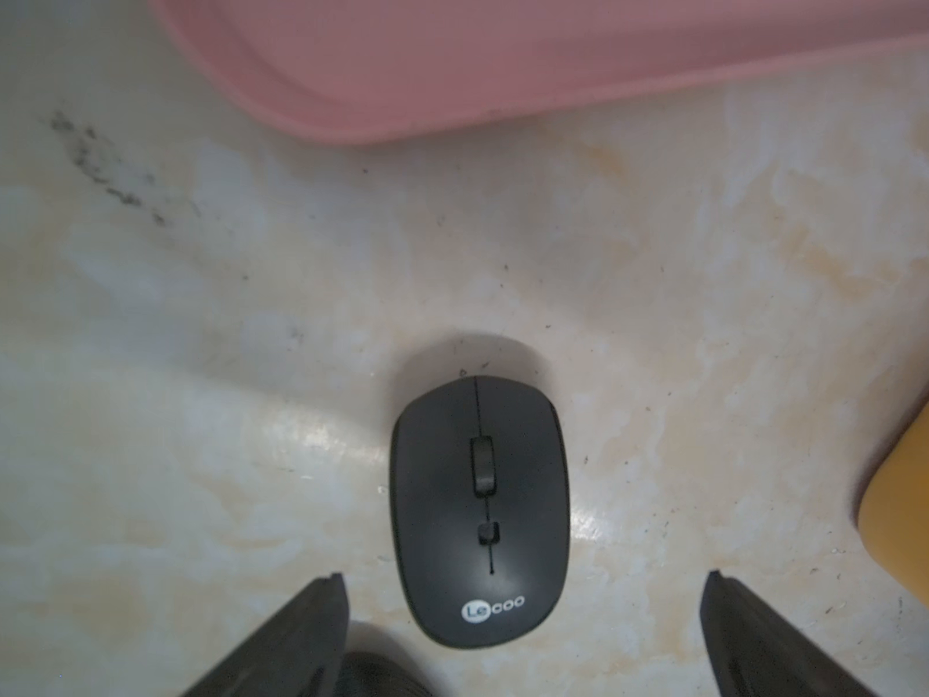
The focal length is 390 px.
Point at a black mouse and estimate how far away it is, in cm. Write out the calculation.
Pixel: (478, 451)
Edge pixels: (470, 377), (490, 645)
Size in the image = sqrt((490 - 470)**2 + (645 - 377)**2) = 269 px
Physical size ~ 8.5 cm
Depth = focal length * physical size / size in the image = 390 * 8.5 / 269 = 12.3 cm
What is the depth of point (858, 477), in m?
0.186
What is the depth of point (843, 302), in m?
0.151
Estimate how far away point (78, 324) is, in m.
0.100
